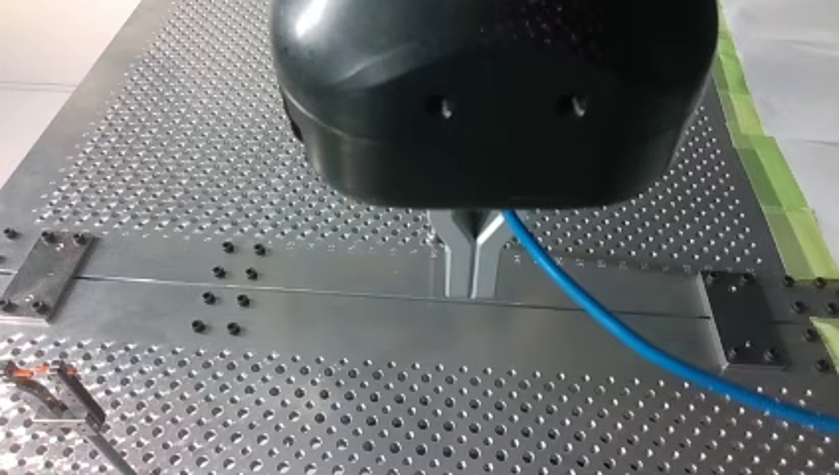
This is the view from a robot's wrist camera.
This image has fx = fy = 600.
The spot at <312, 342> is 0.0 centimetres above the table.
